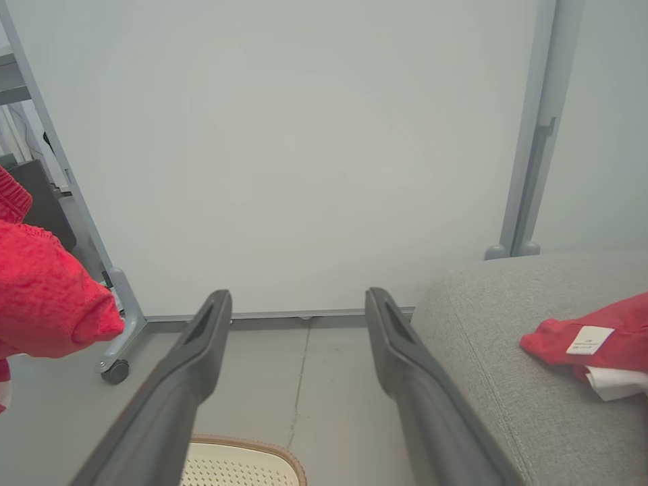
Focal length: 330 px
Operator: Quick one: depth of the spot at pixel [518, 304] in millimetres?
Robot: 394 millimeters.
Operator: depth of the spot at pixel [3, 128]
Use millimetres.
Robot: 2172 millimeters.
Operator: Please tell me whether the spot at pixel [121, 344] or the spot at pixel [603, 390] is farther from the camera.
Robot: The spot at pixel [121, 344].
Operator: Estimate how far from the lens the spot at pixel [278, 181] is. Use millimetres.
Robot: 723 millimeters.
